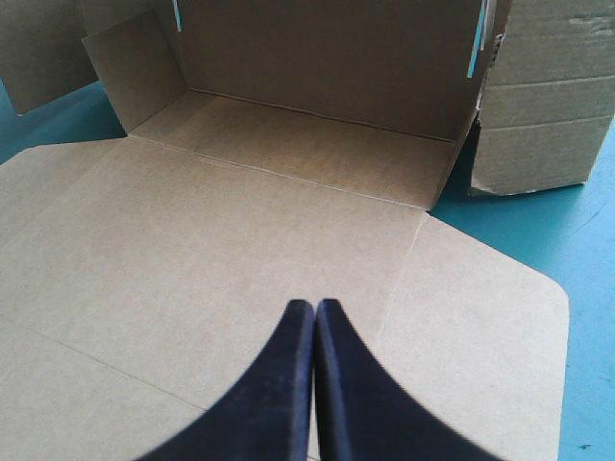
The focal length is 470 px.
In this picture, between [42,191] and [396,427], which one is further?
[42,191]

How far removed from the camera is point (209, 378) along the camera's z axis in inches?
10.55

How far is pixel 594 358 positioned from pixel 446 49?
0.725 ft

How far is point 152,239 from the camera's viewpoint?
1.125ft

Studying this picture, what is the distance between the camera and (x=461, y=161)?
15.52 inches

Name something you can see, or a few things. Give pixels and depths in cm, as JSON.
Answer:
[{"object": "broad lid", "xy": [193, 250], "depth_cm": 33.4}]

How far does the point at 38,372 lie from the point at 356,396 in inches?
10.36

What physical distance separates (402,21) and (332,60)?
0.069m

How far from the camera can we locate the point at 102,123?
1.478 feet

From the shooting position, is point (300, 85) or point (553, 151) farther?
point (300, 85)

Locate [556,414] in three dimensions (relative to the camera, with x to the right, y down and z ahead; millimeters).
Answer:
(130, 107, 249)

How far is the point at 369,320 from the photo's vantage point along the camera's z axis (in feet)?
0.953

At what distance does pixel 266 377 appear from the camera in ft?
0.269

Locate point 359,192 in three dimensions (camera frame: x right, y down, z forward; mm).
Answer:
(41, -12, 370)

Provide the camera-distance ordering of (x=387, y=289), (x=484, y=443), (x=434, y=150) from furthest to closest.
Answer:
(x=434, y=150) > (x=387, y=289) > (x=484, y=443)

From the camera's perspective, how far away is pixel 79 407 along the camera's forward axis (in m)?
0.259

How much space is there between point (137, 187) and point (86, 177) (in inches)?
1.90

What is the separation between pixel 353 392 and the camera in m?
0.078
